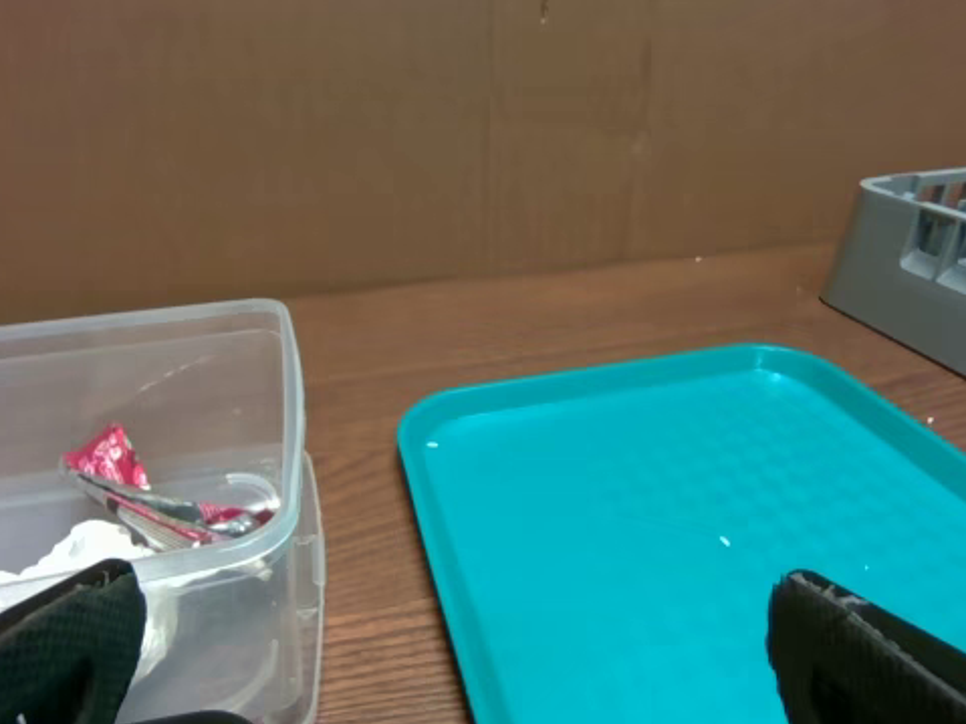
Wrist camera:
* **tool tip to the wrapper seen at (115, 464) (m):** 0.29
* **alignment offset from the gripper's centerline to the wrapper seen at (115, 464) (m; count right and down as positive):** (-0.17, 0.12)
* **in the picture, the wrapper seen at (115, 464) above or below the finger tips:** above
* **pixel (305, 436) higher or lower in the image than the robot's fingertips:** higher
